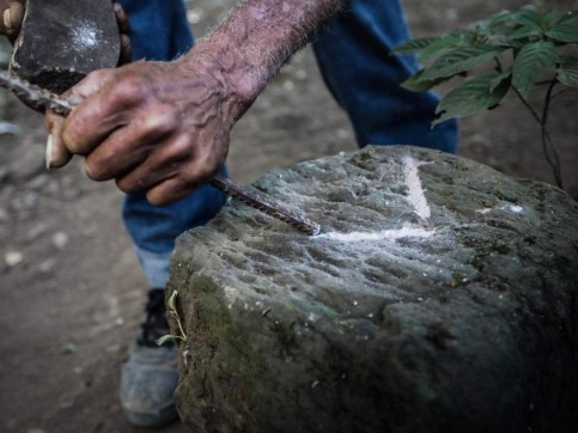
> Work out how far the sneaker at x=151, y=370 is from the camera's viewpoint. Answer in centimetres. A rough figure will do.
120cm
